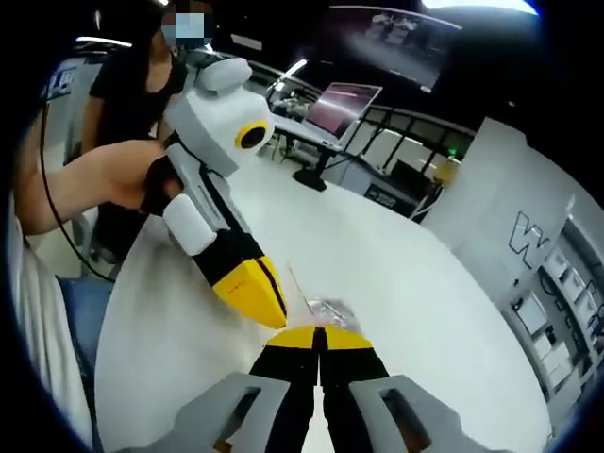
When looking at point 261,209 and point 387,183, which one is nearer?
point 261,209

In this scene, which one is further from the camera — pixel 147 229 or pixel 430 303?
pixel 430 303

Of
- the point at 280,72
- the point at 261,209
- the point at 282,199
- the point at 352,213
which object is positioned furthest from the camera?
the point at 280,72

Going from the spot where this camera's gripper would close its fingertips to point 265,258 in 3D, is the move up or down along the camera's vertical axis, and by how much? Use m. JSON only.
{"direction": "up", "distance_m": 0.037}

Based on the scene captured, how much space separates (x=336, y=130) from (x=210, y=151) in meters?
0.53

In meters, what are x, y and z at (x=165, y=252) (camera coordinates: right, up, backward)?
(-0.152, -0.019, -0.164)

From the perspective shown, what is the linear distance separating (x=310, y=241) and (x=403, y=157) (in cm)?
400.9

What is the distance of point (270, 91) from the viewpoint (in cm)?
393.1

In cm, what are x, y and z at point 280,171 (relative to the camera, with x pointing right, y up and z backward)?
(-8.9, 17.2, -52.6)

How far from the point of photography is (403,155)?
3.52m

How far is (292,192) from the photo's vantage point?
44.4 centimetres

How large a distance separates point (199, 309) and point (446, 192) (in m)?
2.78

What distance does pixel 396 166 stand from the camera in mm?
3350

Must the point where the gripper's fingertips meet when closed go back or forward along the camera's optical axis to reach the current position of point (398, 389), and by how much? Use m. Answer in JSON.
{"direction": "back", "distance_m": 0.082}

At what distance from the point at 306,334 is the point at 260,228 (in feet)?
0.65

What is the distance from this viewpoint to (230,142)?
130 millimetres

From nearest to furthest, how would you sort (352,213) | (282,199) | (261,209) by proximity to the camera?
(261,209), (282,199), (352,213)

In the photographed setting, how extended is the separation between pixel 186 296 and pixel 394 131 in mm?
4722

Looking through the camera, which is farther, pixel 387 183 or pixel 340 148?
pixel 387 183

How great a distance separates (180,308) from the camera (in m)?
0.13

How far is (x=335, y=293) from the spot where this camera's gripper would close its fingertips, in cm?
11.5

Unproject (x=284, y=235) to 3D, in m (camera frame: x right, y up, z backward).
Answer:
(-0.042, -0.002, -0.291)

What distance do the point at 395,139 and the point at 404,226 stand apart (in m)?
3.88

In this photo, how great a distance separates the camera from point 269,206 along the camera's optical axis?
13.34 inches

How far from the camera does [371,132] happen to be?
4.26 meters

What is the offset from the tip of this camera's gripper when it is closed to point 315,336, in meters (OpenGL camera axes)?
(-0.010, 0.000, 0.030)

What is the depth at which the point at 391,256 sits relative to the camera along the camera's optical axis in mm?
422
